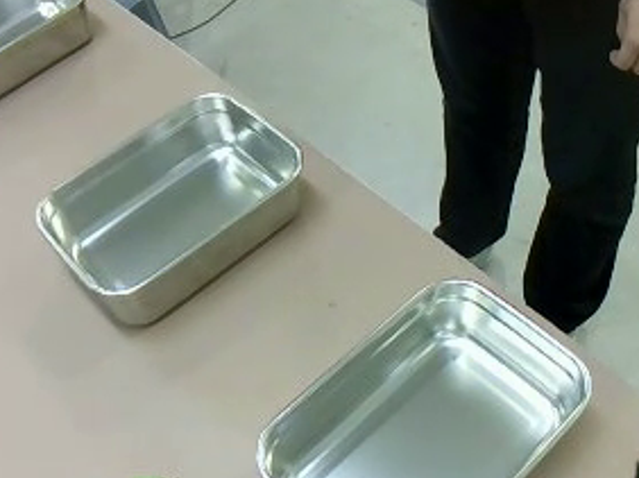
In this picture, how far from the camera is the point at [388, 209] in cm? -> 62.6 centimeters
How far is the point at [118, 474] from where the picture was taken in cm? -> 50.7 centimeters
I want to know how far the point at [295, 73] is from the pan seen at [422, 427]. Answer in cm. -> 172.2 centimeters
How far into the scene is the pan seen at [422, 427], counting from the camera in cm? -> 51.2 centimeters
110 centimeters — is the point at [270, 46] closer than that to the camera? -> nope
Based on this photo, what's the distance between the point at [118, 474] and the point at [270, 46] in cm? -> 184.3 centimeters
